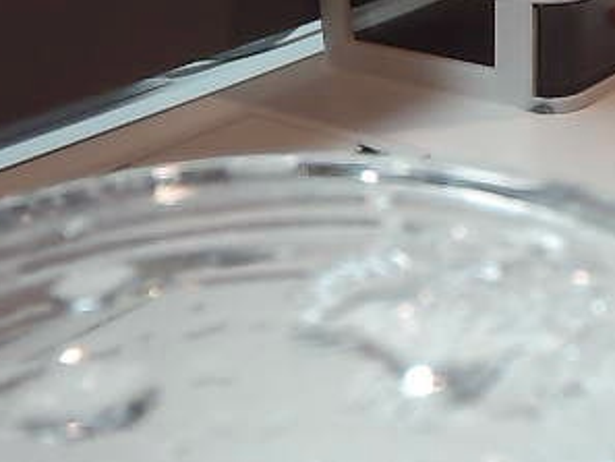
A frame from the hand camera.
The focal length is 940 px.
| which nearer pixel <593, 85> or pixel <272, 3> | Pixel <593, 85> |
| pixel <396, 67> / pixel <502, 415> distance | 297 mm |
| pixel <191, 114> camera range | 485 mm |
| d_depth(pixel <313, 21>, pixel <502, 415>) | 307 mm |
